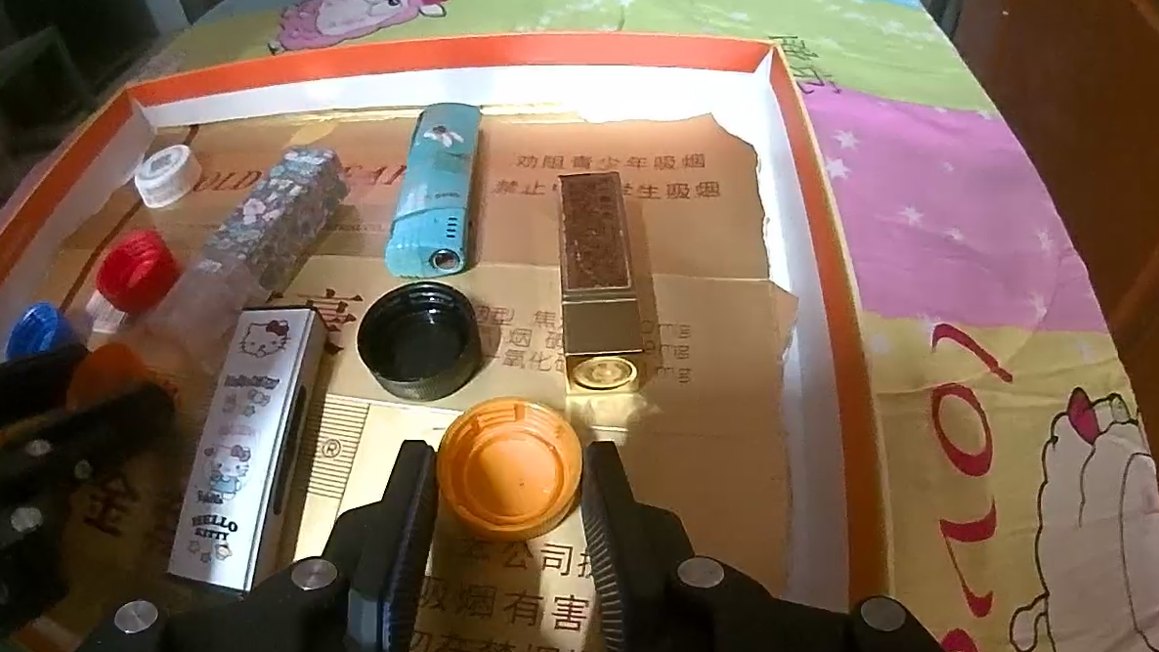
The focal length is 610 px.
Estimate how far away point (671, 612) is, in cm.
7.1
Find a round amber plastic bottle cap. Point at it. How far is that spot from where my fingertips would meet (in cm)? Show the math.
Where the fingertips would meet: pixel (517, 469), depth ~ 12.9 cm
Round amber plastic bottle cap: pixel (510, 459), depth ~ 12.9 cm
Ahead = object depth - fingertip depth = 12.9 - 12.9 = 0.0 cm
Right of the fingertips ~ -0.2 cm
Down from the fingertips ~ -0.2 cm
Total distance = sqrt(ahead**2 + right**2 + down**2) = sqrt(0.0**2 + (-0.2)**2 + (-0.2)**2) = 0.3 cm
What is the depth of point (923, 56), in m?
0.24
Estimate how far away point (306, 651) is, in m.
0.06
